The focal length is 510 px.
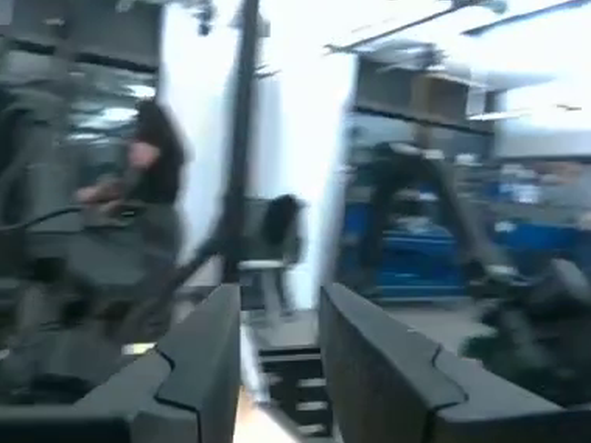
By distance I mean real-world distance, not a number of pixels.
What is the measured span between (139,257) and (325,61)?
12.732 feet

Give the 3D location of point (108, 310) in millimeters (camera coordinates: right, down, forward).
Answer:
(-151, 72, 392)

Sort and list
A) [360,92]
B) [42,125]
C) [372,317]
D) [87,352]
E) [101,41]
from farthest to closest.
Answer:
[360,92]
[101,41]
[42,125]
[87,352]
[372,317]

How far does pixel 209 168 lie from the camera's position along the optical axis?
159.88 inches

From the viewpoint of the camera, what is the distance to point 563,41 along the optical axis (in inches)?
163.67

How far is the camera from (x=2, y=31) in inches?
126.86

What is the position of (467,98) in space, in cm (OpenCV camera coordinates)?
(154.8, -111.9, 479.1)

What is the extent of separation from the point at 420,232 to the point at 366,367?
4120mm

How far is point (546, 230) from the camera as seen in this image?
4394 mm

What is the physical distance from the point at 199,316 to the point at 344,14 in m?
4.112

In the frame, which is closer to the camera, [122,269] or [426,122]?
[122,269]

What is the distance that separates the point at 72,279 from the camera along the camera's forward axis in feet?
1.291

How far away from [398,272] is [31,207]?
147.89 inches

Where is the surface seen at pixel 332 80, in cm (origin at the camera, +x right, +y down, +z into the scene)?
(28.4, -114.1, 412.8)

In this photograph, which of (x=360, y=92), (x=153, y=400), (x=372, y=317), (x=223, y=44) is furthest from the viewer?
(x=360, y=92)

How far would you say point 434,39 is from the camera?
4.292 metres

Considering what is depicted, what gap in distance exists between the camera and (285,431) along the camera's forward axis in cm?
64.8

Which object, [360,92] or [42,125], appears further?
[360,92]

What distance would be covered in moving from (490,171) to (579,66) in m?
1.056

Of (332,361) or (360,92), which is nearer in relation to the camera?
(332,361)

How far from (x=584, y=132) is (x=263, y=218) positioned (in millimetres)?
3102

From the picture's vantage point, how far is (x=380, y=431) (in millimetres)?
76

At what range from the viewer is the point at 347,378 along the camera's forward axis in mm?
89
